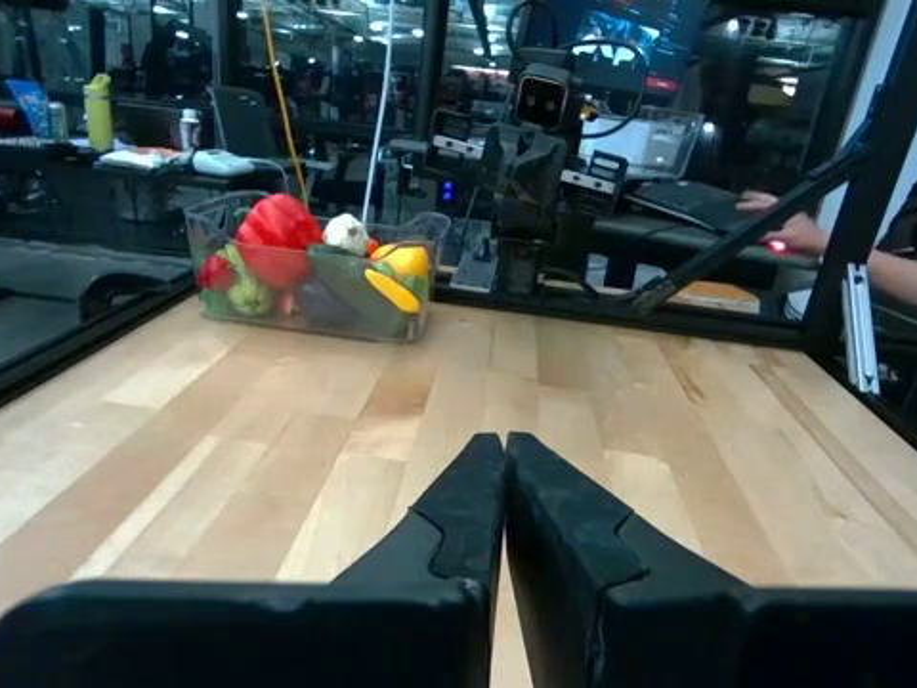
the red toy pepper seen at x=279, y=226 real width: 8.3 centimetres
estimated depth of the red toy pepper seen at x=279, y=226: 61.0 centimetres
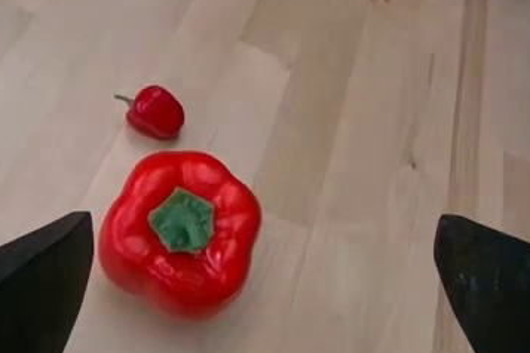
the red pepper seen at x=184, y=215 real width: 6.6 centimetres
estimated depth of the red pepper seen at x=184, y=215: 21.4 centimetres
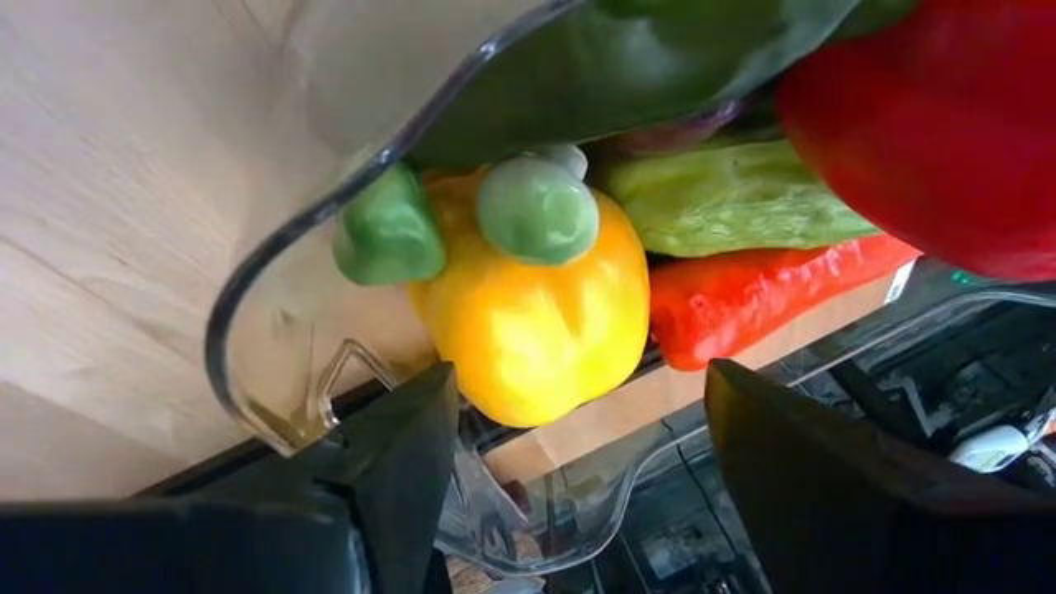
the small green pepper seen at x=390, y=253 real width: 2.3 centimetres
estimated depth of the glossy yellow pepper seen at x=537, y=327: 14.4 centimetres
